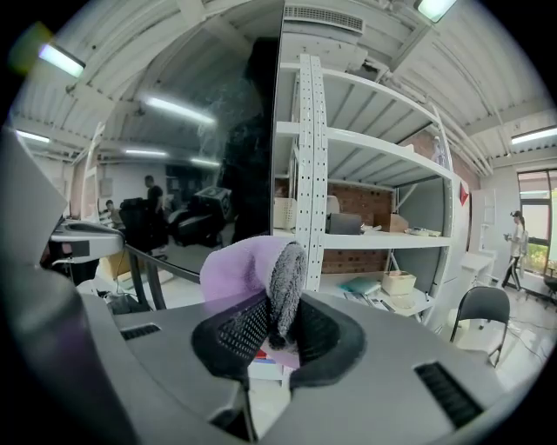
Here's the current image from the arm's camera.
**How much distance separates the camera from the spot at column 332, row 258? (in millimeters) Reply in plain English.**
The distance from the camera to the spot at column 332, row 258 is 1152 millimeters.

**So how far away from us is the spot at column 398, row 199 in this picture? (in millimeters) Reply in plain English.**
In this image, the depth of the spot at column 398, row 199 is roughly 1025 millimeters.

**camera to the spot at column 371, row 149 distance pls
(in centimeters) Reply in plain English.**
The spot at column 371, row 149 has a depth from the camera of 45.1 centimeters.

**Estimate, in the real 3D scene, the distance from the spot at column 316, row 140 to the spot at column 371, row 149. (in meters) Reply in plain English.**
In the real scene, the spot at column 316, row 140 and the spot at column 371, row 149 are separated by 0.249 meters, point to point.

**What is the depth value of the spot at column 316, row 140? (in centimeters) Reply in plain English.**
From the lens, the spot at column 316, row 140 is about 44.0 centimeters away.

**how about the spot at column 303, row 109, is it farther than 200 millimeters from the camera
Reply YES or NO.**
YES.

